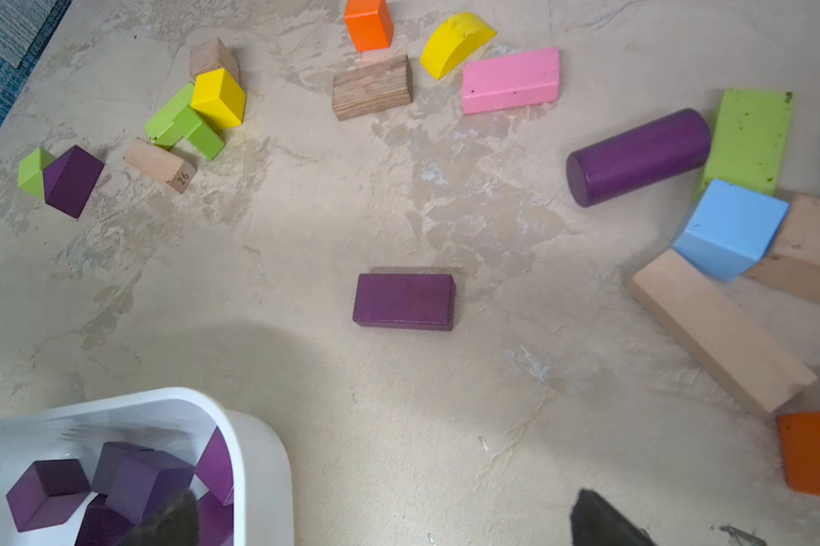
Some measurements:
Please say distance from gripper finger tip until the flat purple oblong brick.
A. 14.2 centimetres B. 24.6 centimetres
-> A
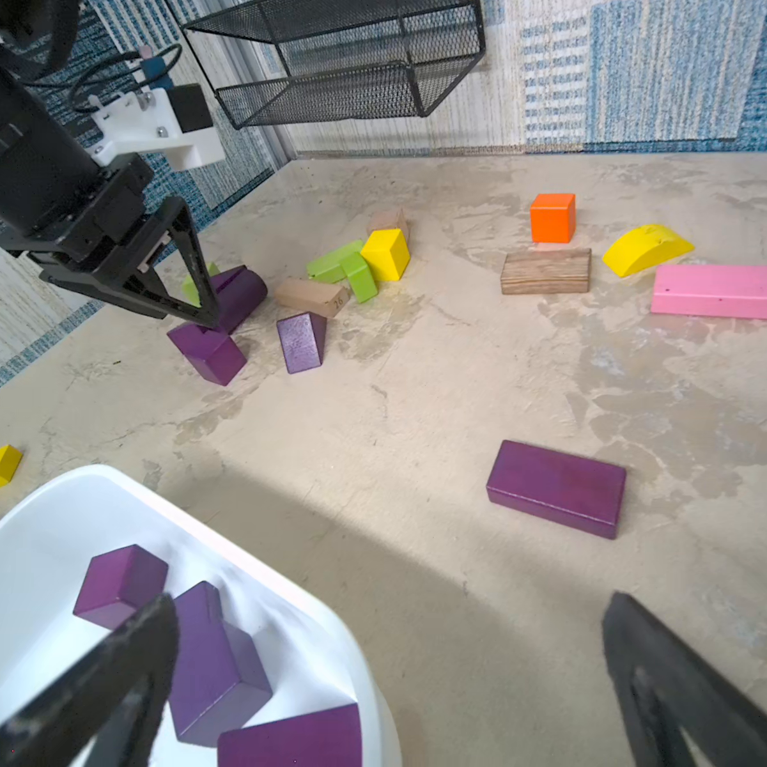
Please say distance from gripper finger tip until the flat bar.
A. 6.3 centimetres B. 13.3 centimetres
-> B
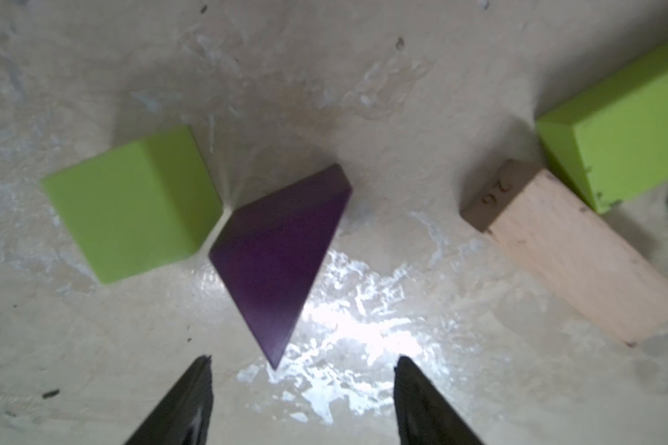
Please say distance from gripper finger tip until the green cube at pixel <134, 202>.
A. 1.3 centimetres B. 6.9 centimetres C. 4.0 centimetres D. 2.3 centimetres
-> B
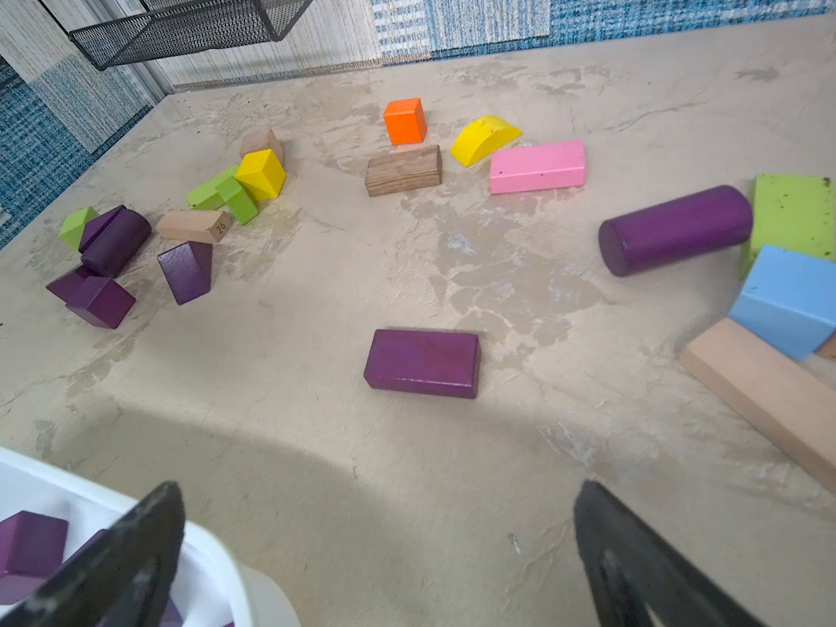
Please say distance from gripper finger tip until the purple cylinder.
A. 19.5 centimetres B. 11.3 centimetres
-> A
